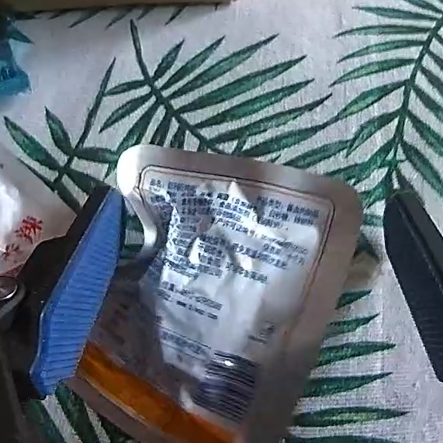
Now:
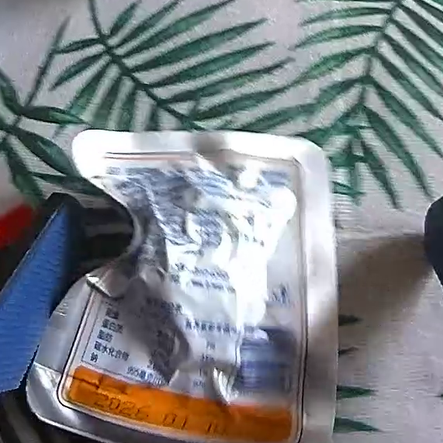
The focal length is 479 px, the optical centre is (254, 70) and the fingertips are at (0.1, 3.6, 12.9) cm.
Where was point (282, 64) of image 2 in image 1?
[321, 100]
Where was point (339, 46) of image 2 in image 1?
[376, 80]
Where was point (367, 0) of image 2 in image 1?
[403, 32]
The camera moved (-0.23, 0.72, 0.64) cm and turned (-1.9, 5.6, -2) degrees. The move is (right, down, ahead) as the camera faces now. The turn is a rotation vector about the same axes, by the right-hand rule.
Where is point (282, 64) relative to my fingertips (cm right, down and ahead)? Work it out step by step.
In image 1: (321, 100)
Lens distortion: small
With the camera's turn undone = (321, 100) rotated by (1.9, -5.6, 2) degrees = (273, 85)
Parallax in y = 85 - 64 = 21 px
Pixels from centre = 85 - 70 = 15 px
Depth = (focal length · move down - pixels from centre · move ahead) / parallax = (479 · 0.72 - 15 · 0.64) / 21 = (344.88 - 9.6) / 21 = 335.28 / 21 = 16.0 cm
Right of the camera = (x - centre x) · depth / focal length = (282 - 254) · 16.0 / 479 = 0.9 cm
Down from the camera = (y - centre y) · depth / focal length = (64 - 70) · 16.0 / 479 = -0.2 cm
Offset = (right, down, depth) - fingertips = (0.9, -0.2, 16.0) - (0.1, 3.6, 12.9) = (0.8, -3.8, 3.1) cm
Between the fingers? no
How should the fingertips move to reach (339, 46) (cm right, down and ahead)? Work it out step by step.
In image 1: (376, 80)
Lens distortion: small
With the camera's turn undone = (376, 80) rotated by (1.9, -5.6, 2) degrees = (327, 67)
Parallax in y = 67 - 46 = 21 px
Pixels from centre = 67 - 70 = -3 px
Depth = (focal length · move down - pixels from centre · move ahead) / parallax = (479 · 0.72 - (-3) · 0.64) / 21 = (344.88 - (-1.92)) / 21 = 346.8 / 21 = 16.5 cm
Right of the camera = (x - centre x) · depth / focal length = (339 - 254) · 16.5 / 479 = 2.9 cm
Down from the camera = (y - centre y) · depth / focal length = (46 - 70) · 16.5 / 479 = -0.8 cm
Offset = (right, down, depth) - fingertips = (2.9, -0.8, 16.5) - (0.1, 3.6, 12.9) = (2.8, -4.4, 3.6) cm
Between the fingers? no
